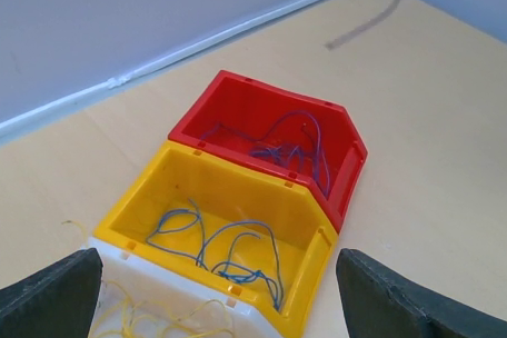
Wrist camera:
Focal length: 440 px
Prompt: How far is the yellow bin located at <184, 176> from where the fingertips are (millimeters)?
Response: 280 millimeters

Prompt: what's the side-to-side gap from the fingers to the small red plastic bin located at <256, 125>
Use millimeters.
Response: Right by 30 millimeters

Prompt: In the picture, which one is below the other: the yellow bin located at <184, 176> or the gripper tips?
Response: The gripper tips

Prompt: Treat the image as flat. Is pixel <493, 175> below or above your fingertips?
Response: Above

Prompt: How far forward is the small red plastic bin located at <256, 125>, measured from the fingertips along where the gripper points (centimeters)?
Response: 30.5 centimeters

